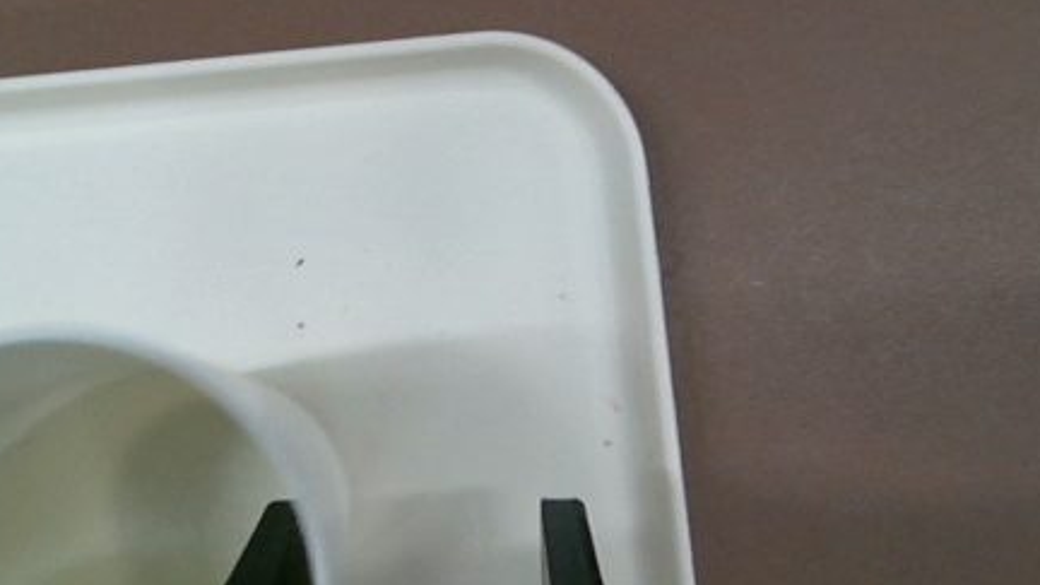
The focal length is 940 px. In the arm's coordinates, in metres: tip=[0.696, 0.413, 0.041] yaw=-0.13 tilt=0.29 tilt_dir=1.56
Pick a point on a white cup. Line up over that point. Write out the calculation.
White cup: pixel (20, 557)
Where the gripper would land: (440, 513)
Offset right in the picture ≈ -0.080 m
Offset up in the picture ≈ -0.004 m
Picture right, in the arm's axes = (cos(yaw), sin(yaw)) = (cos(-0.13), sin(-0.13)) = (0.992, -0.130)
Picture up, in the arm's axes = (-sin(yaw), cos(yaw)) = (0.130, 0.992)
Move = offset right · picture right + offset up · picture up = -0.080 · (0.992, -0.130) + (-0.004) · (0.130, 0.992) = (-0.080, 0.006) m
Goal = tip + move = (0.696, 0.413) + (-0.080, 0.006) = (0.616, 0.419) m
Distance to move = √((-0.080)² + 0.006²) = 0.080 m
Lined up to begin with (within 0.02 m)? 0.080 ≥ 0.02, so no
